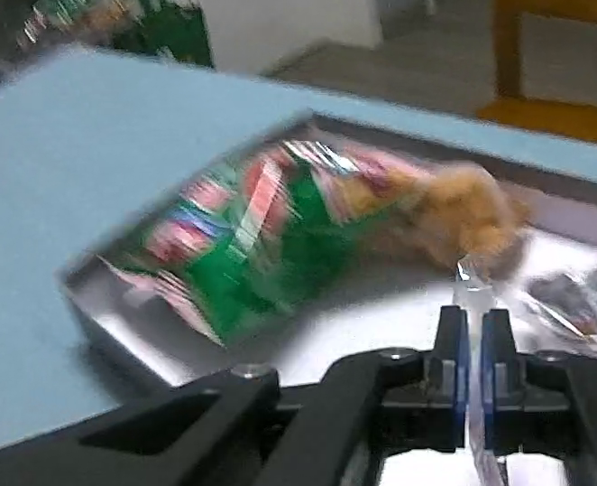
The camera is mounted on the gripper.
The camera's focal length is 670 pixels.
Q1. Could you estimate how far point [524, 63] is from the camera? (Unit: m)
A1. 2.214 m

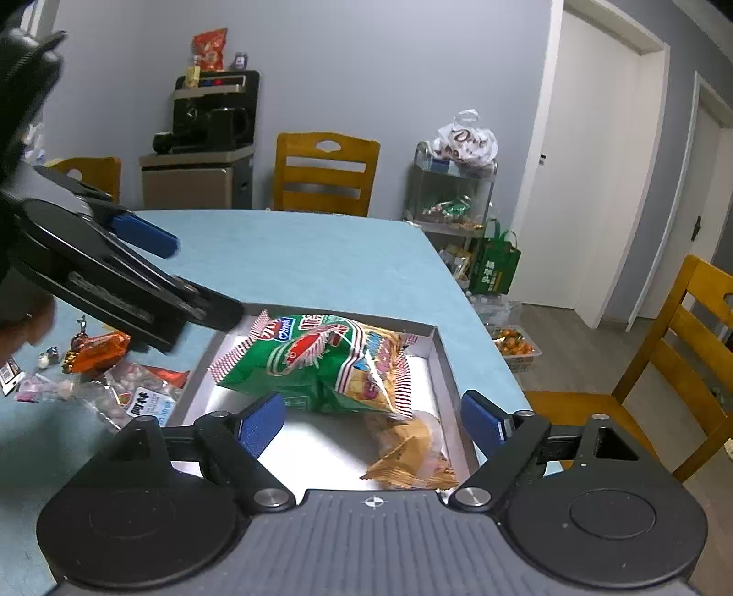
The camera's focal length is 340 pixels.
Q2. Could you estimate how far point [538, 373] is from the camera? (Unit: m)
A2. 1.596 m

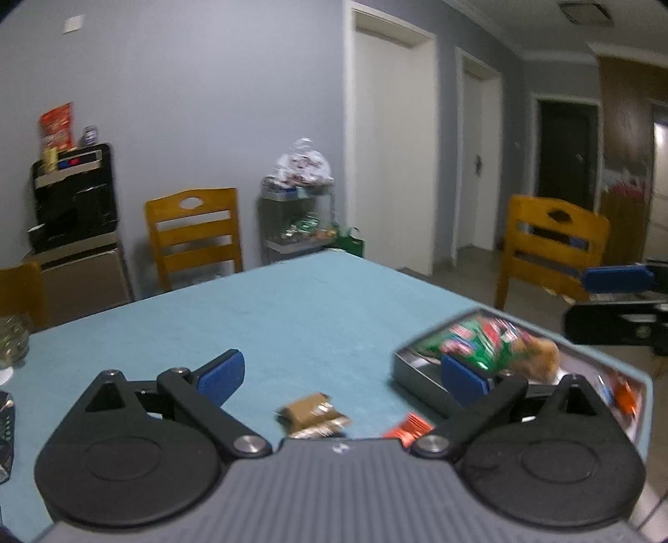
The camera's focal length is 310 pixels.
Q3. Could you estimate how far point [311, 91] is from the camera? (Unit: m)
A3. 1.546 m

